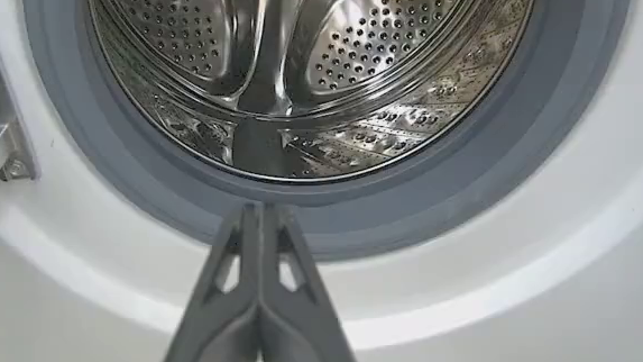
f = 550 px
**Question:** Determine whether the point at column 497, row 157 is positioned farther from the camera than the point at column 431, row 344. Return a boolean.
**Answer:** False

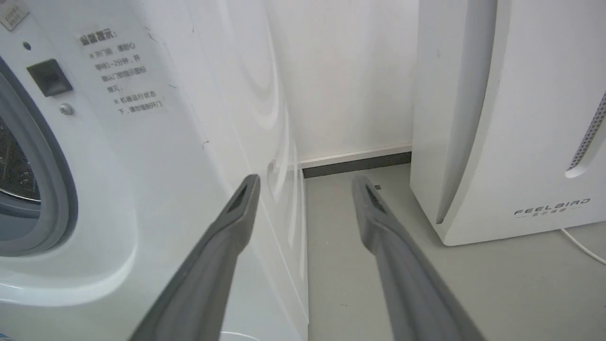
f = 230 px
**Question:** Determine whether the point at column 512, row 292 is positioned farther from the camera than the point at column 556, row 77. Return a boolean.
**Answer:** True

